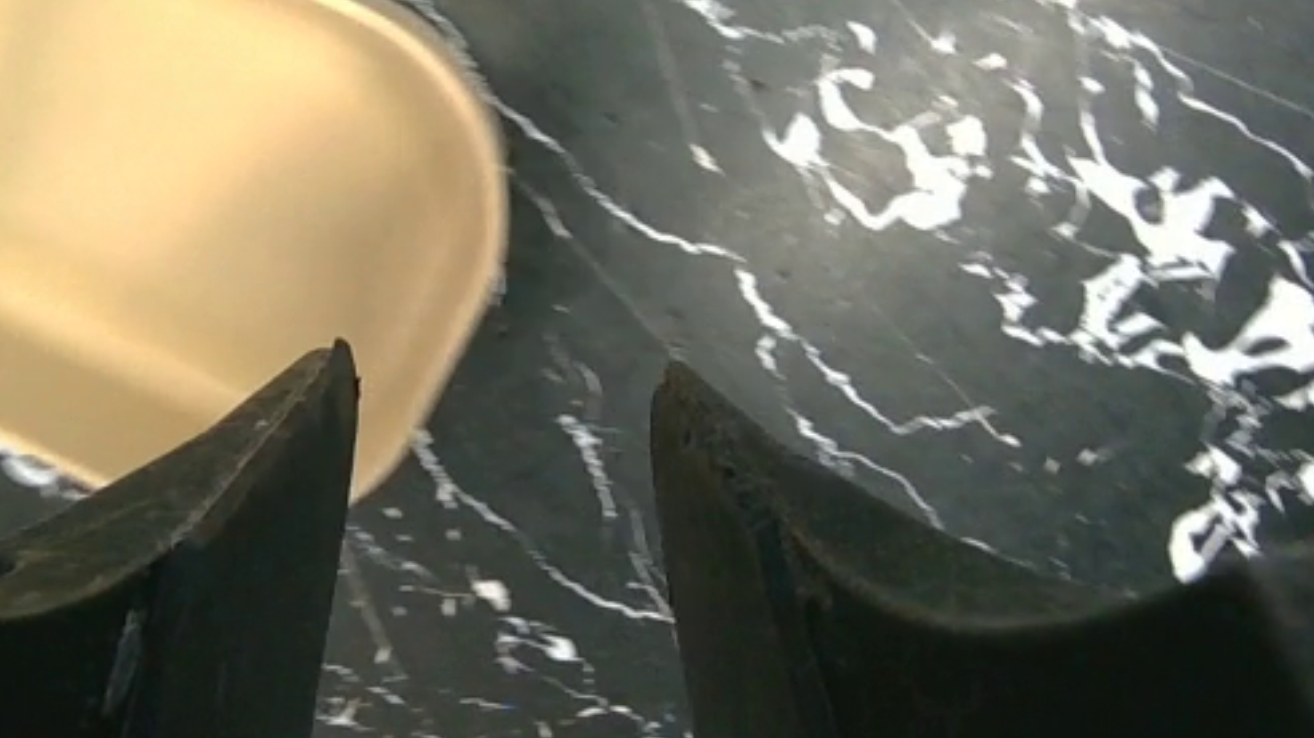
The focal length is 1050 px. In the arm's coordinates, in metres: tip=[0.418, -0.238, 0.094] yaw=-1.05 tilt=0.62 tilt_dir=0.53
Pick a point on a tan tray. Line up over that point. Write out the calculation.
Tan tray: pixel (199, 161)
Spot straight below the gripper: (509, 247)
Gap right in the picture ~ -0.064 m
Gap up in the picture ~ 0.018 m
Picture right, in the arm's axes = (cos(yaw), sin(yaw)) = (cos(-1.05), sin(-1.05)) = (0.498, -0.867)
Picture up, in the arm's axes = (-sin(yaw), cos(yaw)) = (0.867, 0.498)
Move = gap right * picture right + gap up * picture up = -0.064 * (0.498, -0.867) + 0.018 * (0.867, 0.498) = (-0.016, 0.064) m
Target = tip + move = (0.418, -0.238) + (-0.016, 0.064) = (0.402, -0.174) m
Length of the move = sqrt((-0.016)**2 + 0.064**2) = 0.066 m
Lined up before the move (within 0.02 m)? 0.066 >= 0.02, so no
